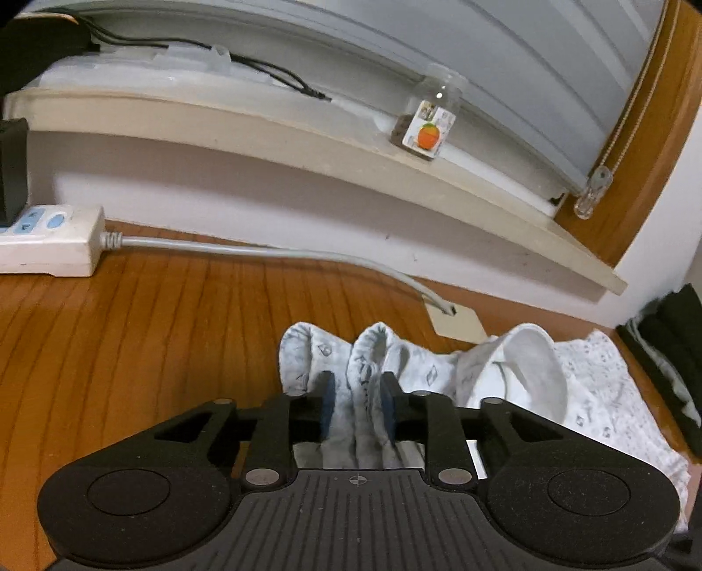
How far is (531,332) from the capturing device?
178mm

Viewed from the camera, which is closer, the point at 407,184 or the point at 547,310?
the point at 407,184

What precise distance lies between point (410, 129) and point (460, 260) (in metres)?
0.151

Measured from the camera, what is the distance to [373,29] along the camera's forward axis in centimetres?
21.8

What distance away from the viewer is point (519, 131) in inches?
12.36

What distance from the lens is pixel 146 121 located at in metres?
0.142

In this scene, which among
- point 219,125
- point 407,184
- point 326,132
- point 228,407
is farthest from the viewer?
point 407,184

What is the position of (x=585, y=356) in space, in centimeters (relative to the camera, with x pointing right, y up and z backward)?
(27.2, -7.0, -32.2)

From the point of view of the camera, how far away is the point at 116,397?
0.396 ft

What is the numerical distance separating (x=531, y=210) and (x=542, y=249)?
0.103 metres

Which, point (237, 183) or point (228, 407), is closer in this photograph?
point (228, 407)

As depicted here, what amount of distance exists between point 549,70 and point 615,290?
35.3 centimetres

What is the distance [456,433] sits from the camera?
0.075 meters

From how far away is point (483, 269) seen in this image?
0.359 metres

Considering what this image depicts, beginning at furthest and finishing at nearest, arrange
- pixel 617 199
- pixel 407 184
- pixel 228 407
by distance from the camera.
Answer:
pixel 617 199, pixel 407 184, pixel 228 407

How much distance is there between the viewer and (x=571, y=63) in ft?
0.853

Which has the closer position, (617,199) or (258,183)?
(258,183)

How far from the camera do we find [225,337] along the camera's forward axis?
0.181 m

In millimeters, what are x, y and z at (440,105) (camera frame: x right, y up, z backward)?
(70, 165, -242)

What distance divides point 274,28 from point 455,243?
0.891 ft

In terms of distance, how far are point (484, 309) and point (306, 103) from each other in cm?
27.7

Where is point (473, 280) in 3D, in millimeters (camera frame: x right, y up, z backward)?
(133, 20, -367)

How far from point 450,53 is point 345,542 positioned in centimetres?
35.5
